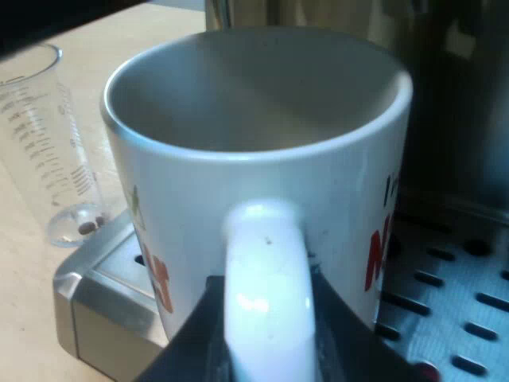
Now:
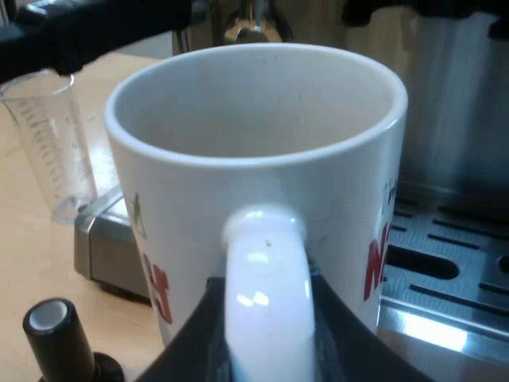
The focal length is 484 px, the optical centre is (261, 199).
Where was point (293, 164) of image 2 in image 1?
moved
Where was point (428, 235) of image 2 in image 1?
out of view
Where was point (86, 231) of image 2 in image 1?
[67, 297]
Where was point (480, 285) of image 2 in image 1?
out of view
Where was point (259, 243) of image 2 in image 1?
moved
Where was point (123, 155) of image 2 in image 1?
moved
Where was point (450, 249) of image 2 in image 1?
out of view
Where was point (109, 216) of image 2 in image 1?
[103, 276]
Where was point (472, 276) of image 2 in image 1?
out of view
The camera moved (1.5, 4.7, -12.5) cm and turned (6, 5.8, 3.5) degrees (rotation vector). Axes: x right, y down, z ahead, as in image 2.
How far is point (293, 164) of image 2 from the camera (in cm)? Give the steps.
In image 1: it moved, so can't triangulate
Depth ≈ 11.0 cm
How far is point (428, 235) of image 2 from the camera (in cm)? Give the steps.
In image 1: out of view, so can't triangulate
Depth ≈ 29.4 cm
